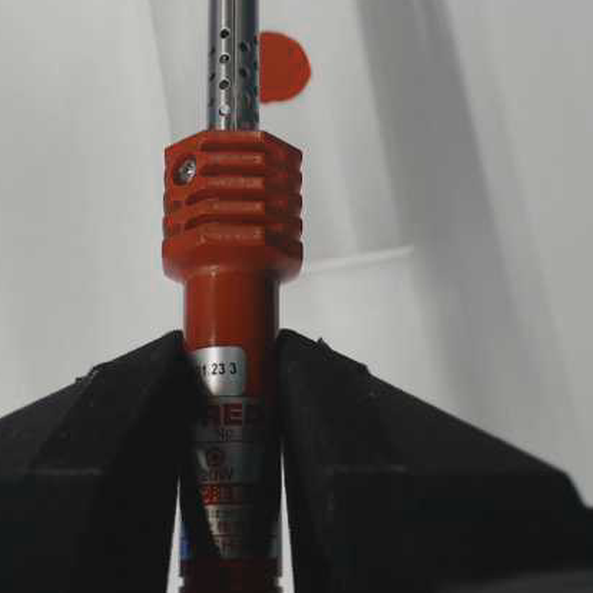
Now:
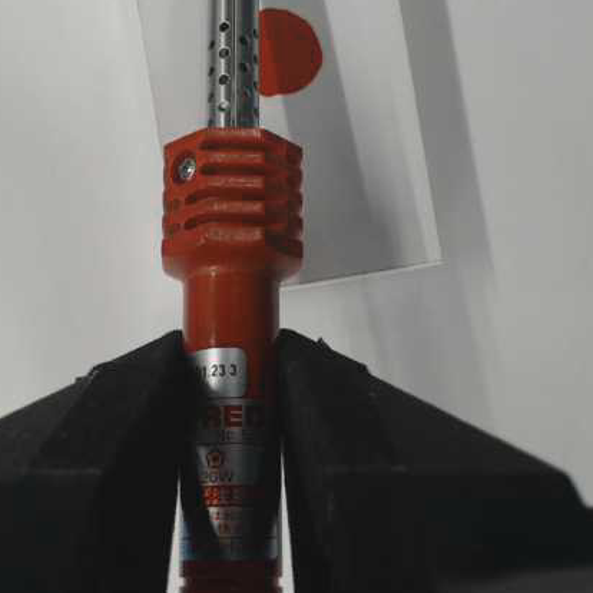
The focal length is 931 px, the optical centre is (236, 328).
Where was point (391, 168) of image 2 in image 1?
[365, 169]
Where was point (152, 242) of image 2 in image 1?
[154, 242]
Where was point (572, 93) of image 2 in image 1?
[520, 113]
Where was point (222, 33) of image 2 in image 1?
[223, 40]
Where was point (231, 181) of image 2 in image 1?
moved
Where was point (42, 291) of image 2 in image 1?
[61, 281]
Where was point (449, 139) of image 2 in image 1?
[415, 151]
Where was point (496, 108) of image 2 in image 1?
[455, 125]
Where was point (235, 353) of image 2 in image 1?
moved
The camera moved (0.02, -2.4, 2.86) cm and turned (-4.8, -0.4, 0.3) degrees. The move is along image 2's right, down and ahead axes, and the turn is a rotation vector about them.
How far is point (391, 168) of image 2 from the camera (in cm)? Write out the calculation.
Match in image 1: (365, 169)
Lens distortion: small
With the camera's turn undone = (365, 169) rotated by (4.8, 0.4, -0.3) degrees = (373, 86)
Shift in y = 86 - 168 = -82 px
Pixels from centre = 86 - 328 = -242 px
Depth = (focal length * move down - pixels from centre * move ahead) / shift = (931 * (-2.4) - (-242) * 2.86) / (-82) = (-2234.4 - (-692.12)) / (-82) = -1542.28 / (-82) = 18.8 cm
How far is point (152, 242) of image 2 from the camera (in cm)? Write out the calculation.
Match in image 1: (154, 242)
Lens distortion: small
With the camera's turn undone = (154, 242) rotated by (4.8, 0.4, -0.3) degrees = (159, 163)
Shift in y = 163 - 242 = -79 px
Pixels from centre = 163 - 328 = -165 px
Depth = (focal length * move down - pixels from centre * move ahead) / shift = (931 * (-2.4) - (-165) * 2.86) / (-79) = (-2234.4 - (-471.9)) / (-79) = -1762.5 / (-79) = 22.3 cm
